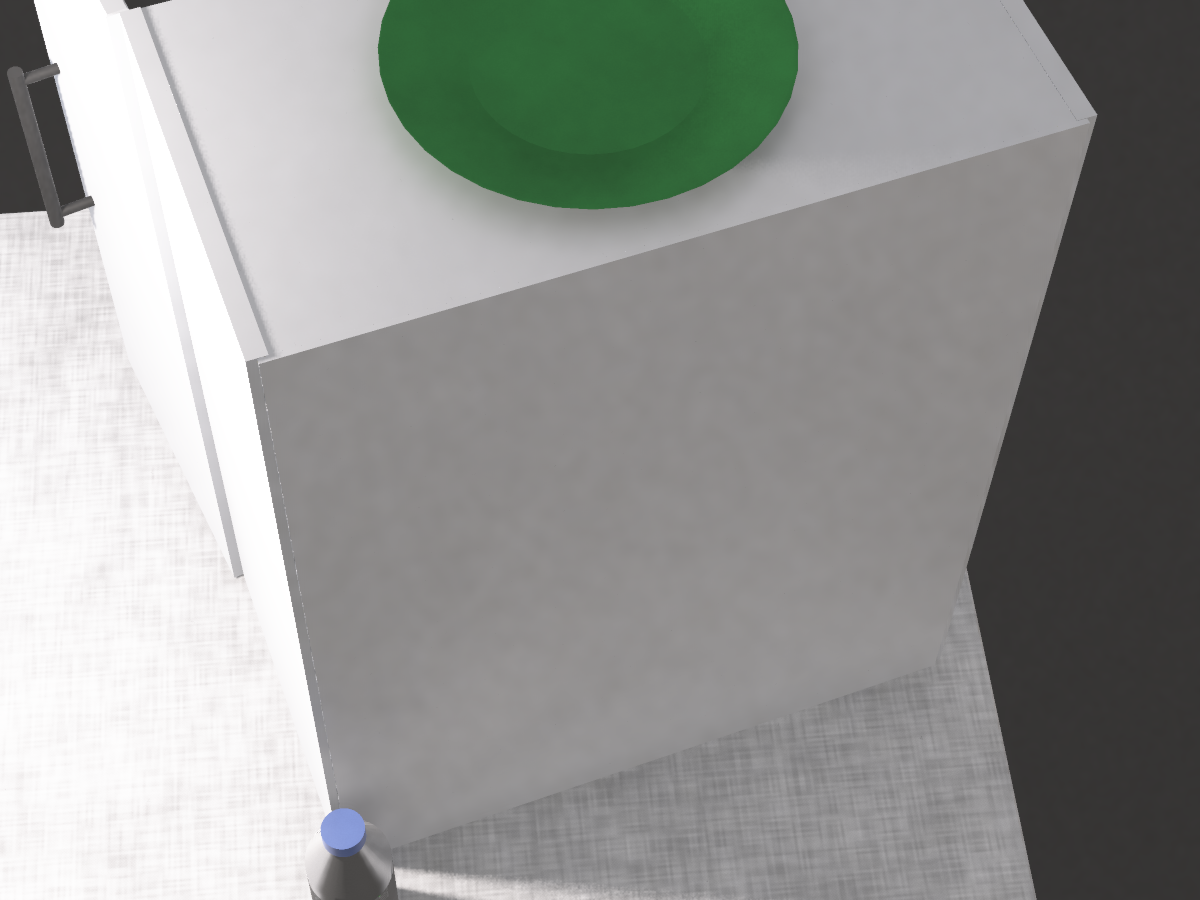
The camera sees the point at (585, 755) at a depth of 5.7 ft.
The distance from the camera to the bottle near (350, 860) comes out to 5.2 ft.
Between the point at (625, 151) and the point at (819, 699), the one lying at greater depth is the point at (819, 699).
Relative to the camera, the point at (703, 358) sits at a depth of 4.4 ft.
How much farther the point at (1169, 52) is than the point at (755, 129) from the camera: 6.8 ft.
